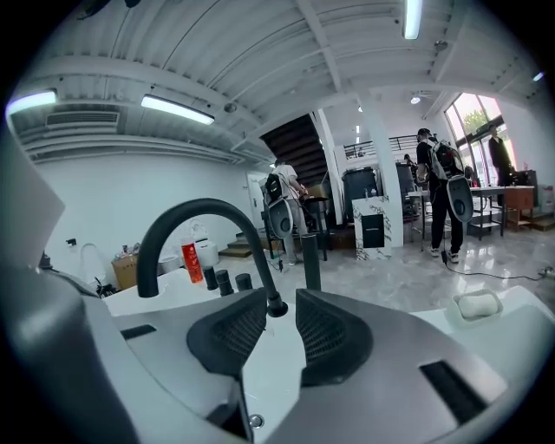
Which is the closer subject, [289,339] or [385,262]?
[289,339]

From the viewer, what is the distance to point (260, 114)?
2612mm

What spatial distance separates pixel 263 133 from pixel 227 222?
2.780 meters

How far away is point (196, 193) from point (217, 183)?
796mm

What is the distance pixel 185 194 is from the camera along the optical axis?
9.619ft

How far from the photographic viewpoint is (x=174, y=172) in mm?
2704

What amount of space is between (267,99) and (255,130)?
810 millimetres

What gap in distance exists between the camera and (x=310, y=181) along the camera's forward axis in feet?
14.626

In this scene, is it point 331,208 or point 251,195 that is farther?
point 251,195

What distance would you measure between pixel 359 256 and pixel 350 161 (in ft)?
21.816

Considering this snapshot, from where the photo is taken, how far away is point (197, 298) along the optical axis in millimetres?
438

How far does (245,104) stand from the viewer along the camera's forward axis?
220.9cm

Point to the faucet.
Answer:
(208, 206)

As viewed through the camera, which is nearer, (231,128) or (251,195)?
(231,128)

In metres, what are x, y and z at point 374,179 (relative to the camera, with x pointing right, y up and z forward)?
(1.818, 0.791, 2.095)

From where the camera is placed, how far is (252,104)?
7.388 ft

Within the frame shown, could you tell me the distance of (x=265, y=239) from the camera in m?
3.411

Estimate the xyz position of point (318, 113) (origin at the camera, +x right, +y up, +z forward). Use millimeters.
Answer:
(1013, 2671, 2641)
